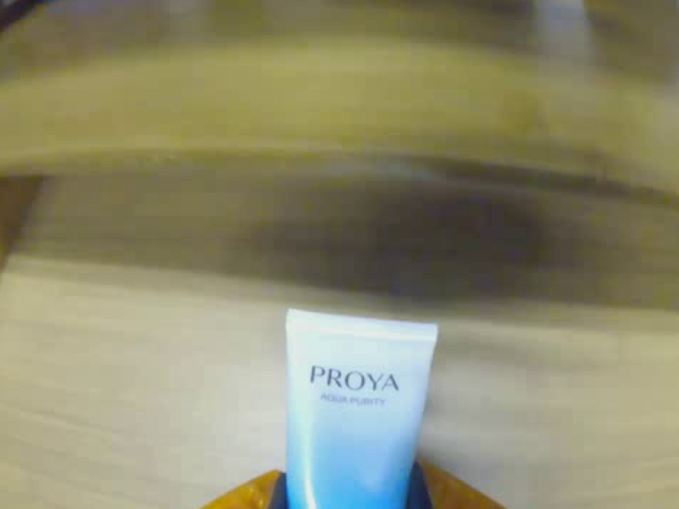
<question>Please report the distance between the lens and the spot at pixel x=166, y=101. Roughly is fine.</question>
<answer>15 cm</answer>
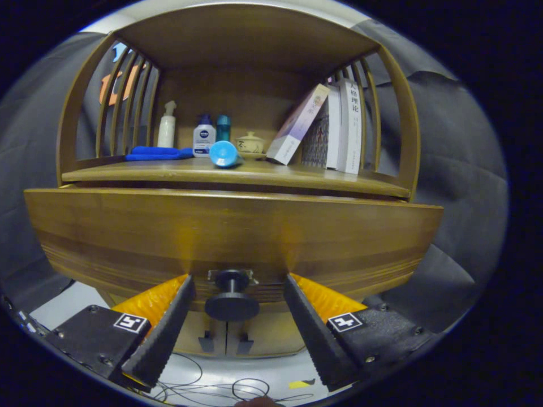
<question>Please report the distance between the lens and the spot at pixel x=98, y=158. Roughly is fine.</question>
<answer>21 cm</answer>
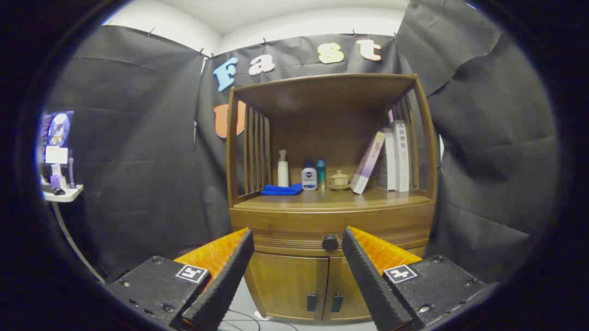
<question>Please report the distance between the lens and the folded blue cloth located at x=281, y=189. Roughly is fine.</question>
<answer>62 cm</answer>
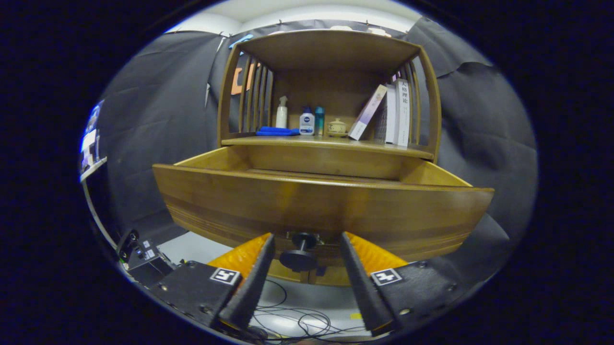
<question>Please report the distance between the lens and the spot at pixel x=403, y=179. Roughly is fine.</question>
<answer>40 cm</answer>
